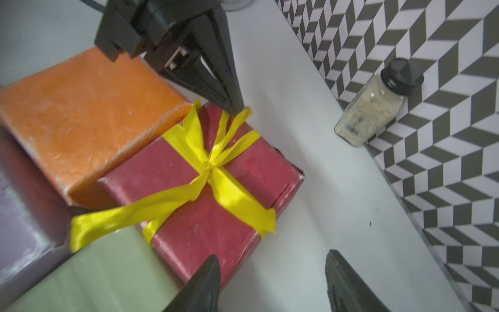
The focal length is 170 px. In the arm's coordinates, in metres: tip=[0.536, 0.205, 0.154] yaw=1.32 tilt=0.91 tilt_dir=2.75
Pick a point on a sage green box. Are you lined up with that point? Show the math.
Sage green box: at (94, 270)
Spot straight below the gripper: (244, 254)
Offset right in the image ≈ -0.122 m
Offset up in the image ≈ -0.012 m
Image right, in the arm's axes = (cos(yaw), sin(yaw)) = (cos(1.32), sin(1.32)) = (0.248, 0.969)
Image up, in the arm's axes = (-sin(yaw), cos(yaw)) = (-0.969, 0.248)
Move = offset right × image right + offset up × image up = -0.122 × (0.248, 0.969) + (-0.012) × (-0.969, 0.248) = (-0.019, -0.121) m
Target = tip + move = (0.536, 0.205) + (-0.019, -0.121) = (0.517, 0.084) m
Length of the move = √((-0.019)² + (-0.121)²) = 0.122 m
Lined up (within 0.02 m)? 0.122 ≥ 0.02, so no
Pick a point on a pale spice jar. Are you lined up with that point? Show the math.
Pale spice jar: at (372, 108)
Spot straight below the gripper: (244, 254)
Offset right in the image ≈ 0.174 m
Offset up in the image ≈ 0.175 m
Image right, in the arm's axes = (cos(yaw), sin(yaw)) = (cos(1.32), sin(1.32)) = (0.248, 0.969)
Image up, in the arm's axes = (-sin(yaw), cos(yaw)) = (-0.969, 0.248)
Move = offset right × image right + offset up × image up = 0.174 × (0.248, 0.969) + 0.175 × (-0.969, 0.248) = (-0.126, 0.212) m
Target = tip + move = (0.536, 0.205) + (-0.126, 0.212) = (0.410, 0.417) m
Length of the move = √((-0.126)² + 0.212²) = 0.247 m
Lined up (within 0.02 m)? 0.247 ≥ 0.02, so no
